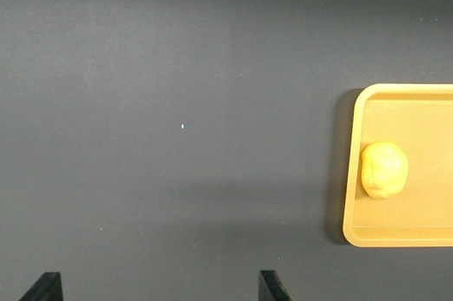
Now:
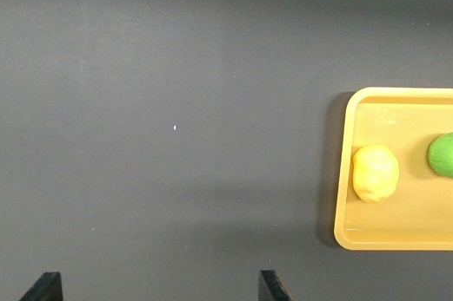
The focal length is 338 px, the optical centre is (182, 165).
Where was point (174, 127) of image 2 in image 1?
[182, 126]
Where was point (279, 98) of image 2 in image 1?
[287, 95]
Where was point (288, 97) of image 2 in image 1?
[296, 95]
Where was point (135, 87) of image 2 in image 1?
[142, 85]
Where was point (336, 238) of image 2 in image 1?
[344, 236]
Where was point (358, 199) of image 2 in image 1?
[367, 196]
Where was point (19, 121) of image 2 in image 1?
[26, 121]
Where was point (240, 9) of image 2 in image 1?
[247, 7]
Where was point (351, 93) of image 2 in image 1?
[359, 89]
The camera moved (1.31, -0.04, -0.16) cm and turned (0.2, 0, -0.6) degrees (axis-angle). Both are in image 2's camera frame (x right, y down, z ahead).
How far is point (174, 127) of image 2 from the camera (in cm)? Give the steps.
Match in image 1: (182, 126)
Lens distortion: small
Without the rotation = (182, 126) rotated by (-0.2, 0, 0.6) degrees = (182, 127)
Shift in x = 182 - 174 = 8 px, too small to triangulate
Estimated depth ≈ 54.2 cm
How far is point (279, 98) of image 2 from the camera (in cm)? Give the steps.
Match in image 1: (287, 95)
Lens distortion: small
Without the rotation = (287, 95) rotated by (-0.2, 0, 0.6) degrees = (288, 97)
Shift in x = 288 - 279 = 9 px, too small to triangulate
Estimated depth ≈ 53.7 cm
